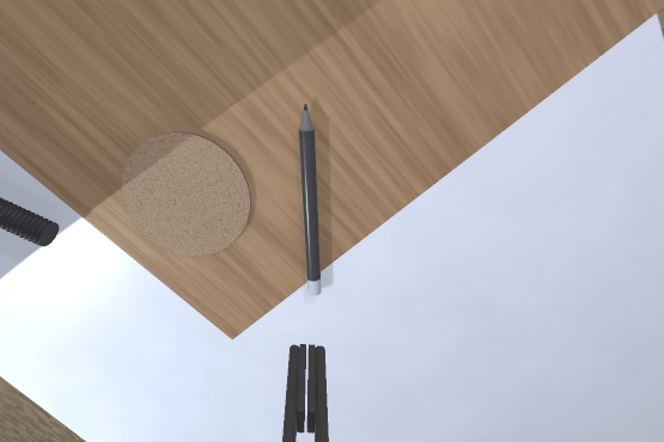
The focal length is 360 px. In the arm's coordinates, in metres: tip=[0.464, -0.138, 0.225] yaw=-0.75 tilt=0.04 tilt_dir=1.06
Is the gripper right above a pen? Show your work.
Pen: at (310, 202)
Spot straight below the gripper: (311, 215)
Error right in the image ≈ -0.001 m
Error up in the image ≈ 0.010 m
Image right, in the arm's axes = (cos(yaw), sin(yaw)) = (cos(-0.75), sin(-0.75)) = (0.732, -0.682)
Image up, in the arm's axes = (-sin(yaw), cos(yaw)) = (0.682, 0.732)
Move = error right * image right + error up * image up = -0.001 * (0.732, -0.682) + 0.010 * (0.682, 0.732) = (0.006, 0.008) m
Target = tip + move = (0.464, -0.138) + (0.006, 0.008) = (0.470, -0.130) m
Length of the move = sqrt(0.006^2 + 0.008^2) = 0.010 m
Lined up (within 0.02 m)? 0.010 < 0.02, so yes
